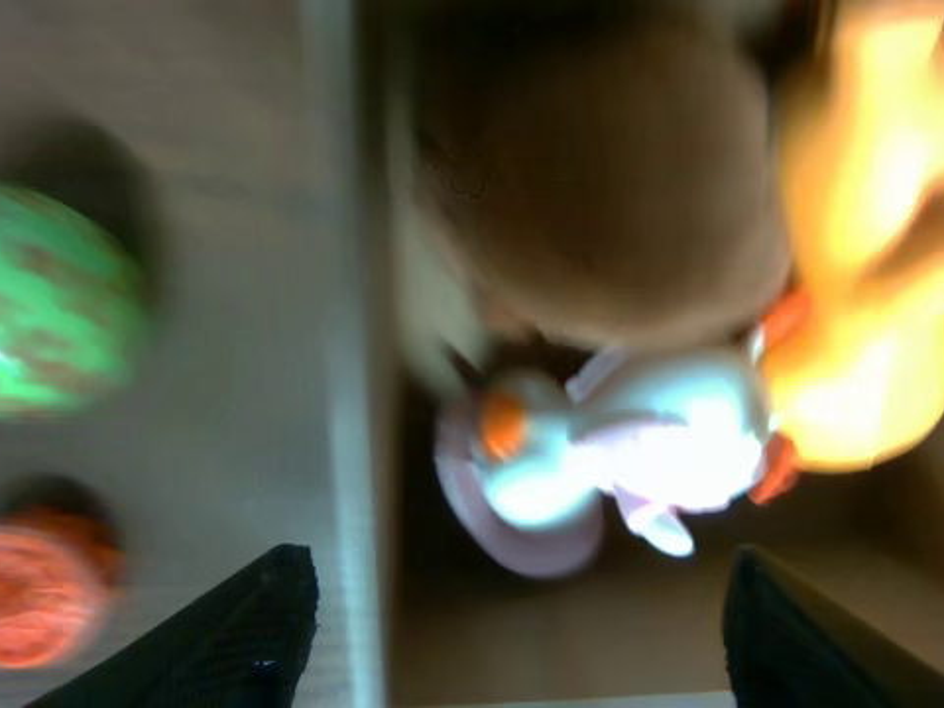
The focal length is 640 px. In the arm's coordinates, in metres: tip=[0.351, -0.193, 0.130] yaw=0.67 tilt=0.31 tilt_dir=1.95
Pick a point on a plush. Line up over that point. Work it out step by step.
Plush: pixel (893, 109)
Going straight down, the gripper lands at: (474, 416)
Offset right in the picture ≈ 0.098 m
Offset up in the picture ≈ 0.083 m
Picture right, in the arm's axes = (cos(yaw), sin(yaw)) = (cos(0.67), sin(0.67)) = (0.784, 0.621)
Picture up, in the arm's axes = (-sin(yaw), cos(yaw)) = (-0.621, 0.784)
Move = offset right × picture right + offset up × picture up = 0.098 × (0.784, 0.621) + 0.083 × (-0.621, 0.784) = (0.025, 0.126) m
New position = tip + move = (0.351, -0.193) + (0.025, 0.126) = (0.376, -0.067) m
Length of the move = √(0.025² + 0.126²) = 0.128 m
Lined up before moving (within 0.02 m)? 0.128 ≥ 0.02, so no
